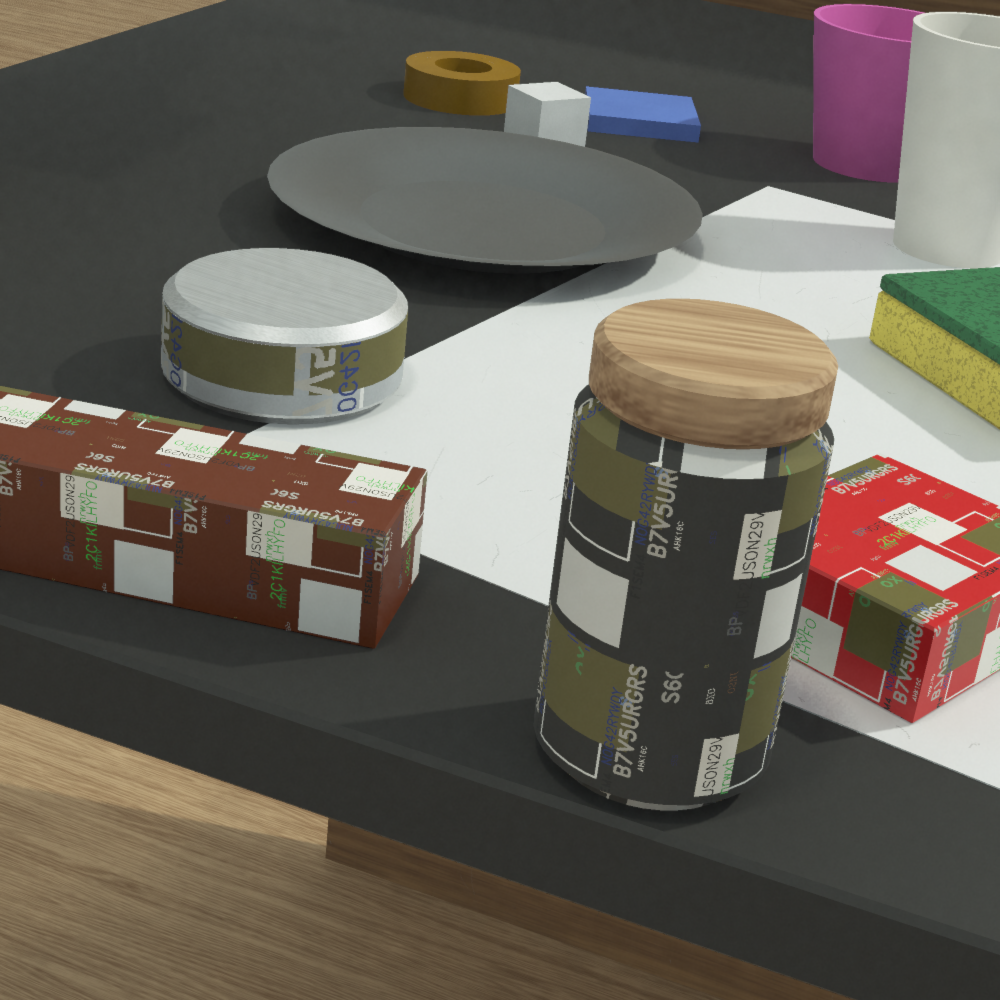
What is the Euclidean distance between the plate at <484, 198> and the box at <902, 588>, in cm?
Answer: 40.7 cm
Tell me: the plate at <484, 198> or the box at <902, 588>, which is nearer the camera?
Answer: The box
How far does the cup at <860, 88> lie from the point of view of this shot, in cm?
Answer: 93.1 cm
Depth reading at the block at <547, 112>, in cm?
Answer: 91.9 cm
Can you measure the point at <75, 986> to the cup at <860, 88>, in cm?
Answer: 108.9 cm
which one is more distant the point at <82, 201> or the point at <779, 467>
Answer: The point at <82, 201>
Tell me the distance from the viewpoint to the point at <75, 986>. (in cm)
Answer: 161.5 cm
